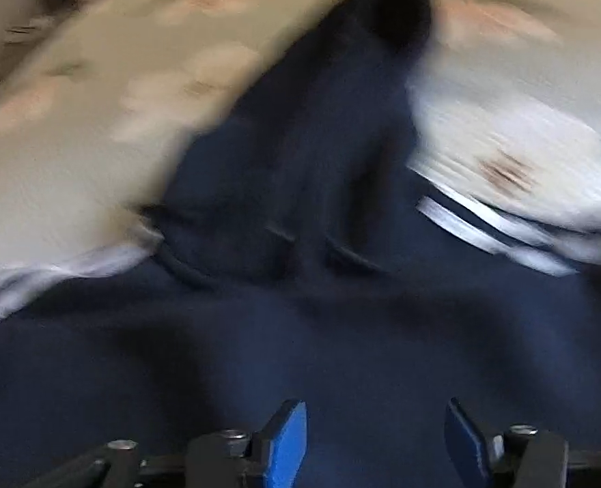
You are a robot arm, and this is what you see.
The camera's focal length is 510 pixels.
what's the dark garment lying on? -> a floral-patterned fabric surface
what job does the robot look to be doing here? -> handling or folding clothing
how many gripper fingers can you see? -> two
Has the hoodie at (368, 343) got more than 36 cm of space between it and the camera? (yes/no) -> no
